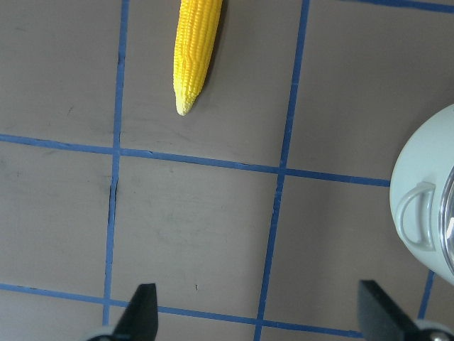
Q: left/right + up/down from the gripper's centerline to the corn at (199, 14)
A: left by 4.9 centimetres; up by 22.6 centimetres
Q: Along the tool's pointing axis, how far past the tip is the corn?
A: 27.3 centimetres
